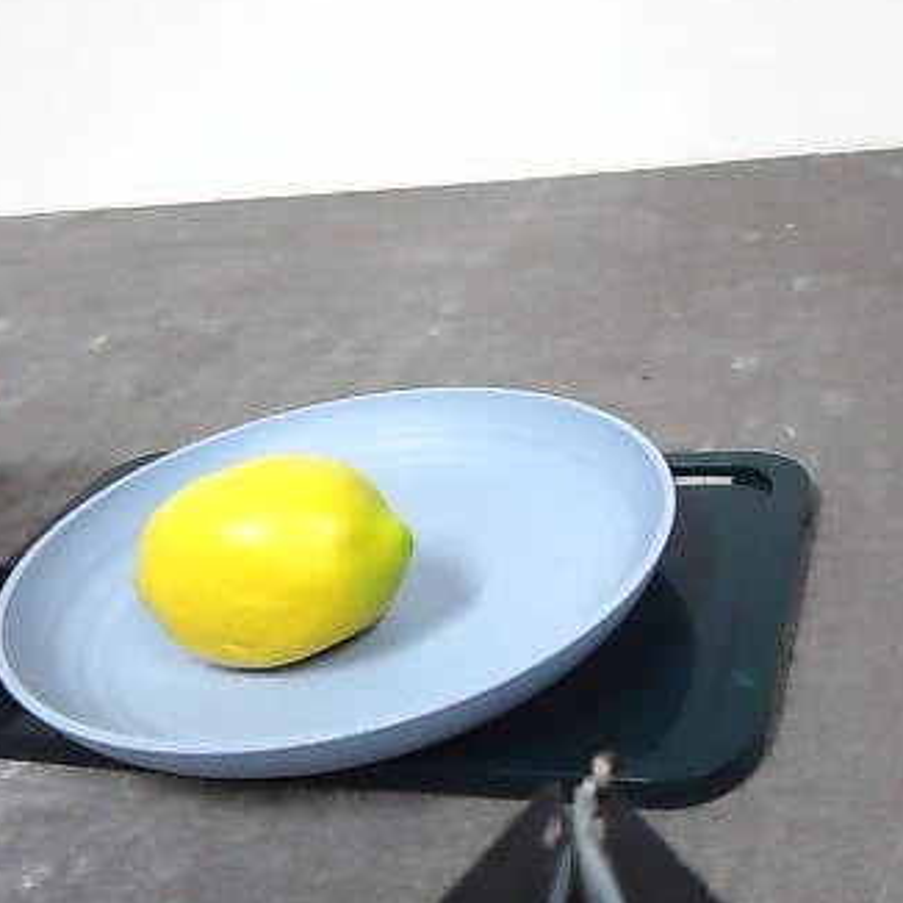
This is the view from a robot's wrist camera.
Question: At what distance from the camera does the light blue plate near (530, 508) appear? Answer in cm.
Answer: About 40.8 centimeters.

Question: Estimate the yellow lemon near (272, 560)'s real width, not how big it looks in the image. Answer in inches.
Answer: About 2.8 inches.

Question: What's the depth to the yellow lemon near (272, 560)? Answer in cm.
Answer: About 33.1 centimeters.

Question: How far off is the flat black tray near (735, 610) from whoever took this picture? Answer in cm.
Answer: About 35.7 centimeters.

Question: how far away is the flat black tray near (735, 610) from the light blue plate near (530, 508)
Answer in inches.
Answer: About 3.4 inches.

